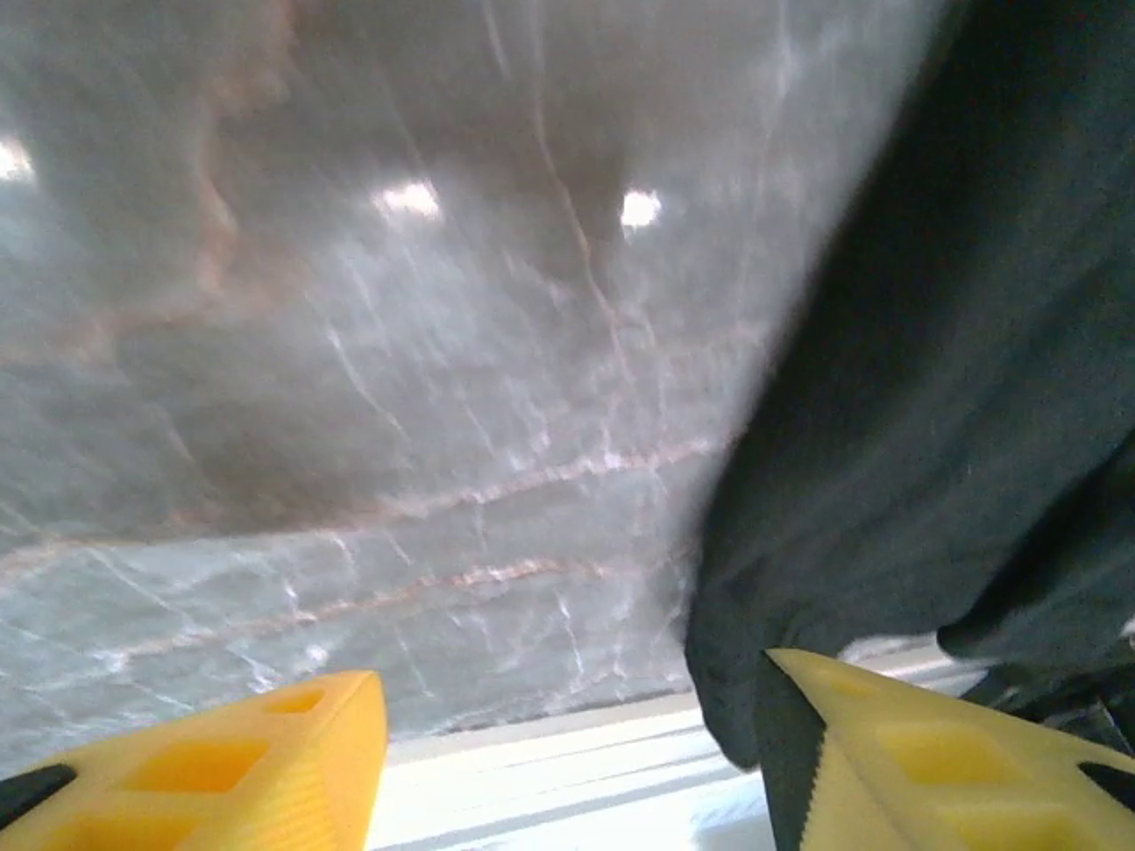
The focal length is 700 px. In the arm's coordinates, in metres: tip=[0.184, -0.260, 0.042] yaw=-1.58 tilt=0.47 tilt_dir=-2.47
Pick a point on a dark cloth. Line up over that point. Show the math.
Dark cloth: at (928, 474)
Where the gripper would land: (508, 505)
Offset right in the image ~ 0.082 m
Offset up in the image ~ -0.015 m, ignoring height (the point only appears above the landing spot because of the viewpoint)
Image right, in the arm's axes = (cos(yaw), sin(yaw)) = (cos(-1.58), sin(-1.58)) = (-0.009, -1.000)
Image up, in the arm's axes = (-sin(yaw), cos(yaw)) = (1.000, -0.009)
Move = offset right * image right + offset up * image up = 0.082 * (-0.009, -1.000) + (-0.015) * (1.000, -0.009) = (-0.016, -0.082) m
Target = tip + move = (0.184, -0.260) + (-0.016, -0.082) = (0.168, -0.342) m
Length of the move = sqrt((-0.016)**2 + (-0.082)**2) = 0.084 m
Lined up before the move (within 0.02 m)? 0.084 >= 0.02, so no
